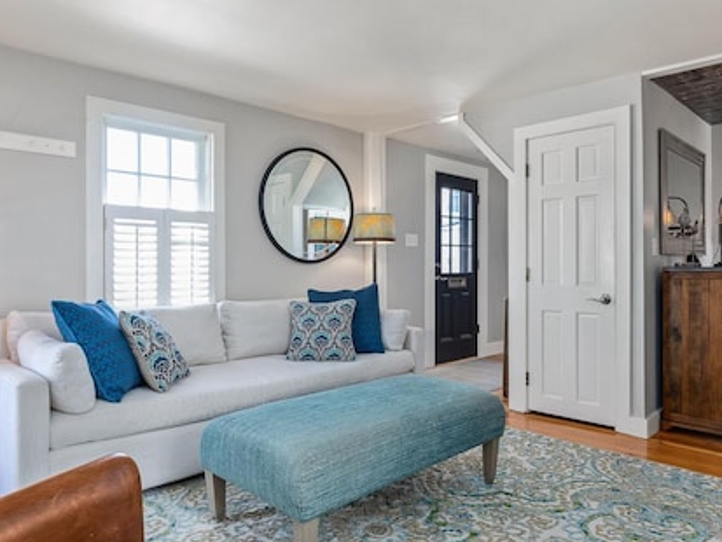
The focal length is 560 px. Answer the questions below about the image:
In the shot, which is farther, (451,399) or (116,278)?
(116,278)

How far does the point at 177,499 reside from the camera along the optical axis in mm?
2637

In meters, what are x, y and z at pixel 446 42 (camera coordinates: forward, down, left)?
(3.07, -1.28, -0.48)

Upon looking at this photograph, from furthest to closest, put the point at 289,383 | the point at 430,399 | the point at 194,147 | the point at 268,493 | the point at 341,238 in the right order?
the point at 341,238 → the point at 194,147 → the point at 289,383 → the point at 430,399 → the point at 268,493

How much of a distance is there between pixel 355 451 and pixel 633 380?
226cm

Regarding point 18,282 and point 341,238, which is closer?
point 18,282

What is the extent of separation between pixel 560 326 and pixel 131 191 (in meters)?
3.01

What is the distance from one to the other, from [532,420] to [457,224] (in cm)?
271

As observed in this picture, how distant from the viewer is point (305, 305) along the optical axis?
12.5 feet

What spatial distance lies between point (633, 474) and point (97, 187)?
3454 millimetres

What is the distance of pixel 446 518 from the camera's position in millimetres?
2329

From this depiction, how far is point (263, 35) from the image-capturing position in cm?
299

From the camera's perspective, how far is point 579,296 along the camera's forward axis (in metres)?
3.69

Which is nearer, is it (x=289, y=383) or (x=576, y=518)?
(x=576, y=518)

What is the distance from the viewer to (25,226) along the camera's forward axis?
324 centimetres

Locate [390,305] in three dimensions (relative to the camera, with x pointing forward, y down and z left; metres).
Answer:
(5.25, 0.32, -0.29)

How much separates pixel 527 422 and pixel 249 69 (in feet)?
9.68

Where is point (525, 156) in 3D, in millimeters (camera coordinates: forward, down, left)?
(3964, -830, -1194)

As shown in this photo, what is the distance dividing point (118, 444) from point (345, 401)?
1087 millimetres

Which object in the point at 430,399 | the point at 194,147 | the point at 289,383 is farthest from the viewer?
the point at 194,147

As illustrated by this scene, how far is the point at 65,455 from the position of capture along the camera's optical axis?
249 cm

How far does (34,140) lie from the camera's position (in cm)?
325

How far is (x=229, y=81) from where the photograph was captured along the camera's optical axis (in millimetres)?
3731
